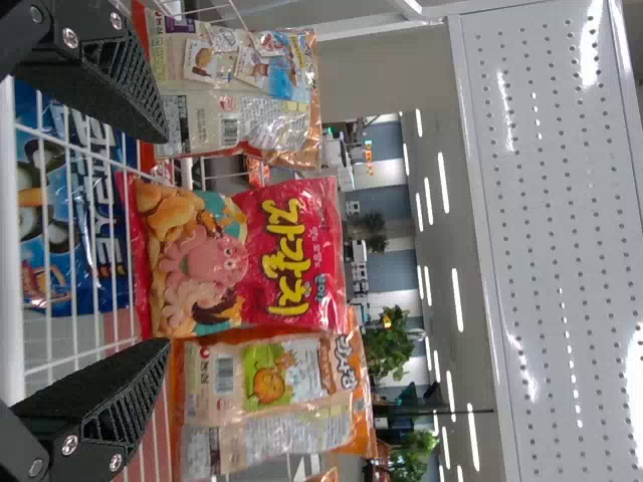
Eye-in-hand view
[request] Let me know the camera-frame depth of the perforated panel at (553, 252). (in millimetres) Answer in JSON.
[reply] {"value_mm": 422}
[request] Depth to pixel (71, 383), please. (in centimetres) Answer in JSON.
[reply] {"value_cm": 11.4}
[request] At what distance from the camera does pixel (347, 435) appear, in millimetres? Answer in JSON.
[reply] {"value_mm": 429}
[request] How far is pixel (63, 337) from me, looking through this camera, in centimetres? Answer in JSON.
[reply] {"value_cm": 41.6}
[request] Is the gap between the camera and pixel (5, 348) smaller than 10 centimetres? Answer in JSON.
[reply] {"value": false}
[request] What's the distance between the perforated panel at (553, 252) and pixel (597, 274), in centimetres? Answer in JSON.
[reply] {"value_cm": 5.0}
